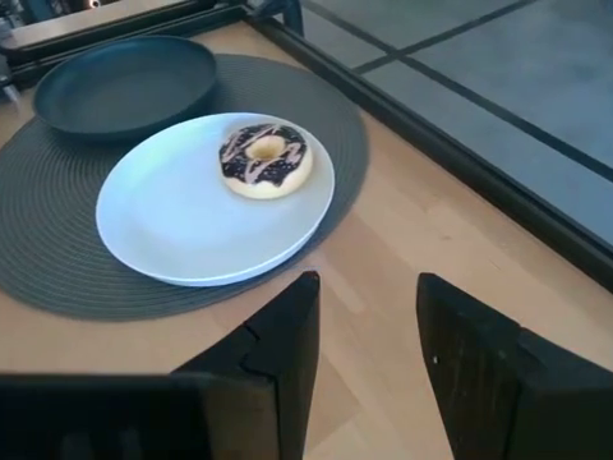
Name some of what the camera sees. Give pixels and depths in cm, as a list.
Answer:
- black dish (123, 83): 49.8 cm
- grey round mat (21, 256): 34.8 cm
- white plate (167, 224): 35.2 cm

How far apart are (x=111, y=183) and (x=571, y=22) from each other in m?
2.974

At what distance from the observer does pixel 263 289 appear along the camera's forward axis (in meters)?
0.311

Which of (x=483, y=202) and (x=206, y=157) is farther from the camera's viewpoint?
(x=206, y=157)

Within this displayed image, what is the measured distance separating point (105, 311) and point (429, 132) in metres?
0.316

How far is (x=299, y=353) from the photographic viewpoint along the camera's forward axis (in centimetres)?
7.0

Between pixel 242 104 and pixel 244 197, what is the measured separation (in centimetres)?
15.2

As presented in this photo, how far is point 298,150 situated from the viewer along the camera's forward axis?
35.9 centimetres

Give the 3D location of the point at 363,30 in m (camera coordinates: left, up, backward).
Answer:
(-0.352, 1.228, -2.520)

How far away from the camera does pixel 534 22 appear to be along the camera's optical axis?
2.442 meters

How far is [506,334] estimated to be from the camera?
0.233 ft

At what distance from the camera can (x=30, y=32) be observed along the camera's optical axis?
59.6 cm

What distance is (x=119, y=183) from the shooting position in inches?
14.66

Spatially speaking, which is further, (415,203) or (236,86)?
(236,86)

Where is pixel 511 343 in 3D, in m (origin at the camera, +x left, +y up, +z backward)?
(-0.035, -0.019, -0.068)

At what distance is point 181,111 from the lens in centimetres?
42.3

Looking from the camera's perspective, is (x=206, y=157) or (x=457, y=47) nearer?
(x=206, y=157)

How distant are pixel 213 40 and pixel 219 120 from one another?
9.08 inches
